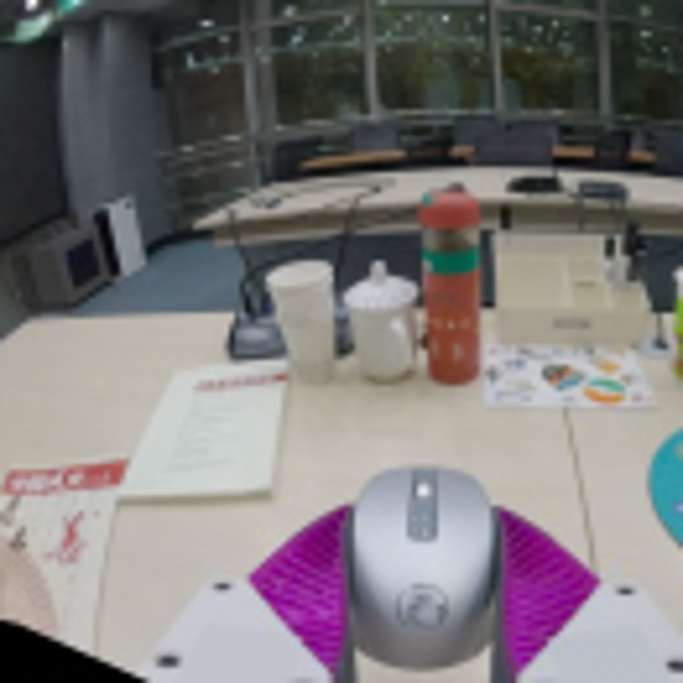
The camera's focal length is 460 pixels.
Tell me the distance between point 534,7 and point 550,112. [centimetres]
It's about 132 cm.
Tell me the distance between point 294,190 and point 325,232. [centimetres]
It's about 66 cm.
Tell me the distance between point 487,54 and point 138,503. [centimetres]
It's about 530 cm.
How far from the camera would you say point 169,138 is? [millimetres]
Its depth is about 5033 mm.
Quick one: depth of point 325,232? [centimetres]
Its depth is about 175 cm.
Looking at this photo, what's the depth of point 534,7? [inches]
Approximately 147 in.
